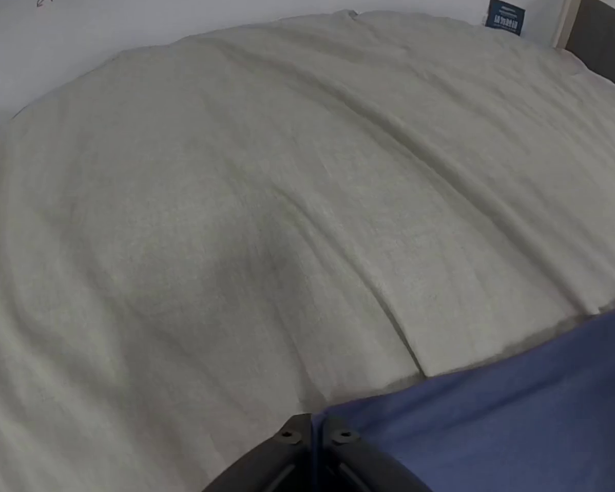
Pixel [210, 239] is at a depth of 165 millimeters.
The vector from pixel [210, 239] to pixel [447, 429] has a length of 160 millimeters.
The difference in camera distance, pixel [252, 296] minus pixel [189, 480], is 50 millimeters.
The depth of pixel [447, 429] is 103 millimeters.
The camera sees pixel [372, 91] at a depth of 267 millimeters.
The camera's distance to pixel [557, 374] comes out to 113 millimeters.
The estimated distance from pixel [259, 283] to pixel [372, 91] is 230 millimeters.
The distance separating pixel [252, 296] and pixel [557, 374] is roughly 177 millimeters.
